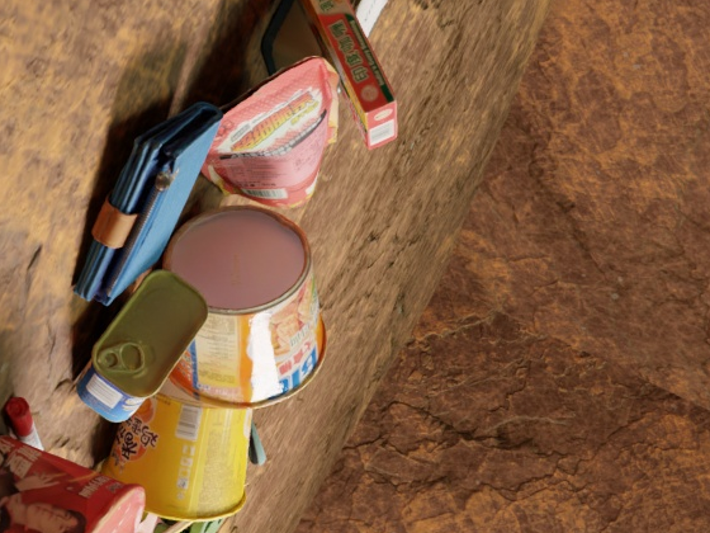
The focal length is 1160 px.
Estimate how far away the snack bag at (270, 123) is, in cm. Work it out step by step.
Endpoints: (318, 56), (259, 204)
Actual span ≈ 12.6 cm
Apparent span = sqrt((318 - 259)^2 + (204 - 56)^2) = 159 px
Depth = focal length * actual span / apparent span = 1160 * 12.6 / 159 = 91.9 cm
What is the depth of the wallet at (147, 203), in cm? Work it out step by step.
Endpoints: (199, 101), (97, 302)
Actual span ≈ 15.7 cm
Apparent span = sqrt((199 - 97)^2 + (302 - 101)^2) = 225 px
Depth = focal length * actual span / apparent span = 1160 * 15.7 / 225 = 80.9 cm
